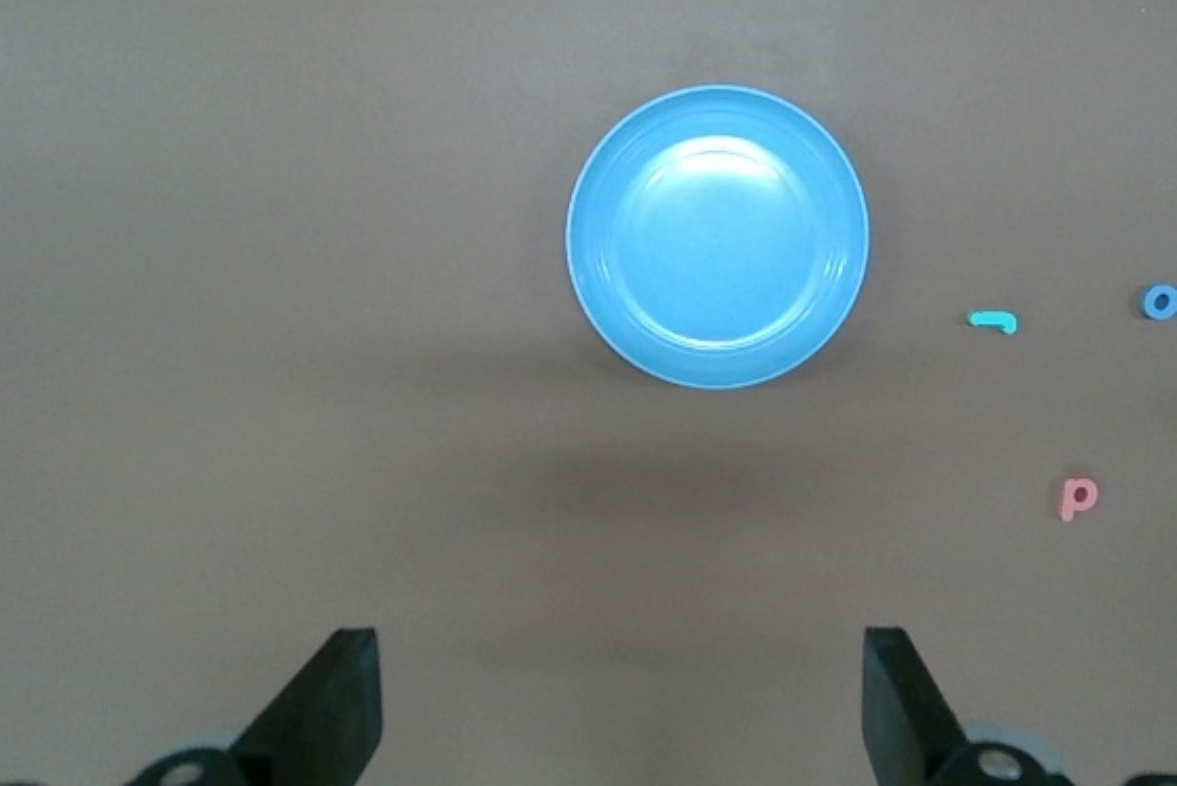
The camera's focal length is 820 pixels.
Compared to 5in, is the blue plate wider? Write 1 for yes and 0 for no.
1
